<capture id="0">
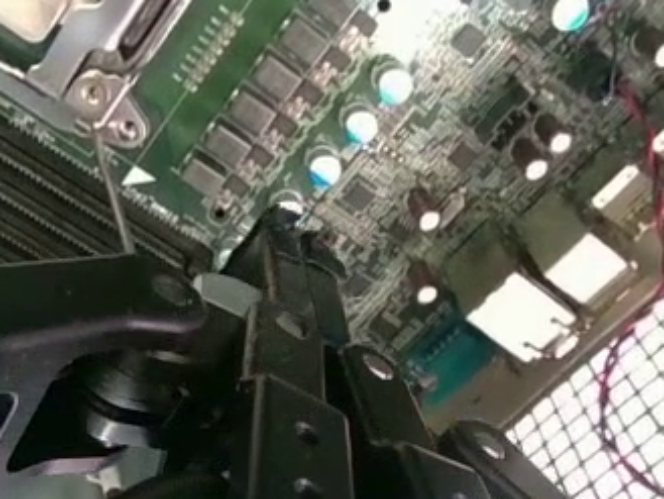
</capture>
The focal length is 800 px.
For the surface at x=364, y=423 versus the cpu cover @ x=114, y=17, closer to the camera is the surface at x=364, y=423.
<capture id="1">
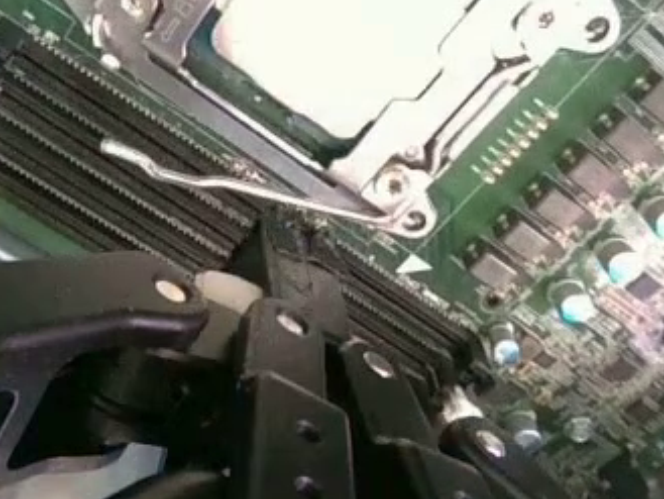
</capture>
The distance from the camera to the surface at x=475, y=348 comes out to 21cm.
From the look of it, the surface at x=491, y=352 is 21cm from the camera.
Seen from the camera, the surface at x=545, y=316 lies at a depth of 21cm.
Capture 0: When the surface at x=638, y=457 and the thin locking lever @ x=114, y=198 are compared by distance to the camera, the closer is the surface at x=638, y=457.
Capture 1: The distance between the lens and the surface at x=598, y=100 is 19cm.
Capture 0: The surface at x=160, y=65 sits 19cm from the camera.
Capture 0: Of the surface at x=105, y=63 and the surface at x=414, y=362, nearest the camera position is the surface at x=105, y=63.
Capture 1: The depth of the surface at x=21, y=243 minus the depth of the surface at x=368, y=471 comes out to 9cm.
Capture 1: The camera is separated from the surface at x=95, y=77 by 18cm.
